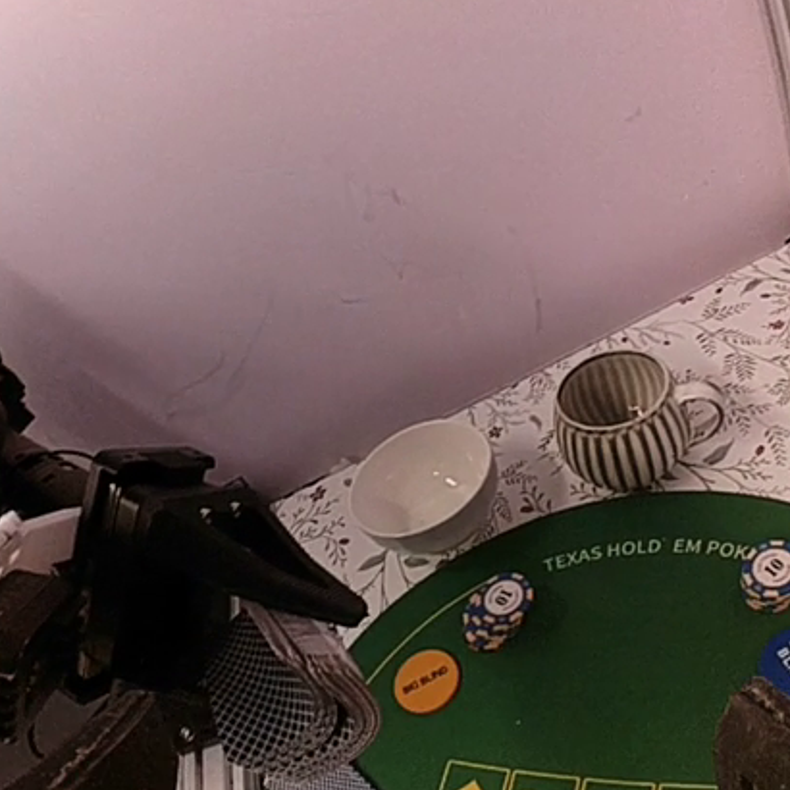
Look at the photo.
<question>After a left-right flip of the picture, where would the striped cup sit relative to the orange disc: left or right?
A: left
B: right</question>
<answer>A: left</answer>
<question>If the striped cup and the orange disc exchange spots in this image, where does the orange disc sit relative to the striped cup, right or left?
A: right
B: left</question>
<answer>A: right</answer>
